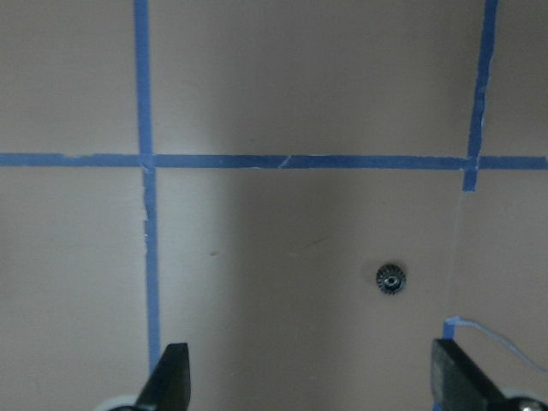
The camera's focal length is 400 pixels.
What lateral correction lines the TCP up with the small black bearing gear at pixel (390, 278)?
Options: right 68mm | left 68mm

right 68mm

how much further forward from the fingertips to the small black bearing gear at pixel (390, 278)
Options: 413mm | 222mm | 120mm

120mm

